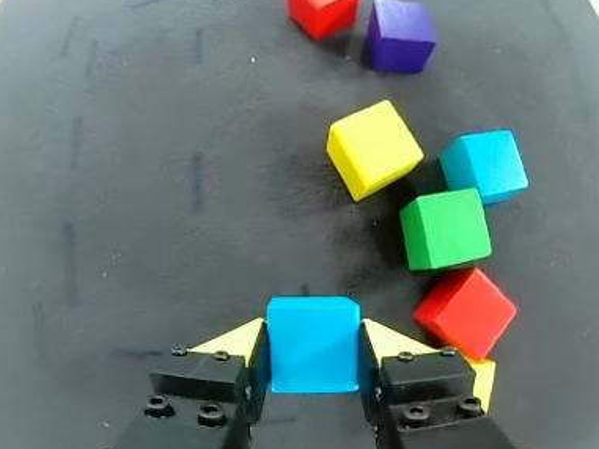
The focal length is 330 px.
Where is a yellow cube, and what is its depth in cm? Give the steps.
Pixel: (371, 148)
Opposite edges: (353, 114), (391, 181)
Size in pixels = √((391 − 353)² + (181 − 114)²) = 77 px
Actual size ≈ 3.3 cm
Distance = focal length × actual size ÷ size in pixels = 330 × 3.3 ÷ 77 = 14.1 cm
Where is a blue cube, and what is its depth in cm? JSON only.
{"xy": [480, 160], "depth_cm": 13.5}
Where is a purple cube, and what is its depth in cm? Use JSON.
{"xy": [400, 33], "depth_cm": 15.1}
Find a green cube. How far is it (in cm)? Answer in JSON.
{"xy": [445, 231], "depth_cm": 12.8}
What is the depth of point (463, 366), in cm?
7.2
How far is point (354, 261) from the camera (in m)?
0.155
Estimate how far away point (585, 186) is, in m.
0.166
